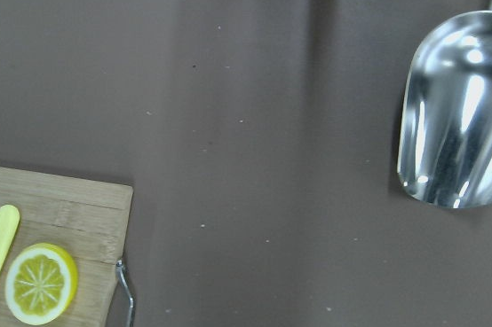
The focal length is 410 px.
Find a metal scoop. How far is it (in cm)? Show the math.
Position in the image: (448, 159)
Endpoints: (447, 20), (447, 206)
Apparent size = 206 - 20 = 186 px
Physical size ~ 14.0 cm
Depth = focal length * physical size / apparent size = 410 * 14.0 / 186 = 30.9 cm
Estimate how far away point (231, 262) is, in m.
0.34
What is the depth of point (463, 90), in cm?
31.3
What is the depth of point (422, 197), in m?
0.32
